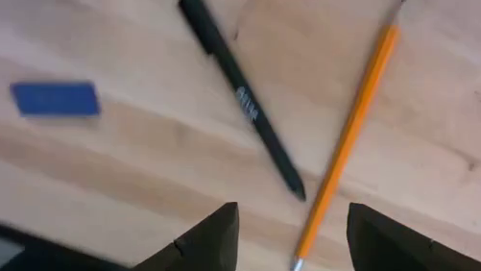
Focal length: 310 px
[request] If the black pen at <242, 100> were nudged slightly to the left in the image, would the gap between it and the small blue block at <55, 98> in the photo shrink?
[reply] yes
[request] Which sideways nudge to the black pen at <242, 100> is the risky one with the small blue block at <55, 98> nearby, right or left from the camera's view?
[reply] left
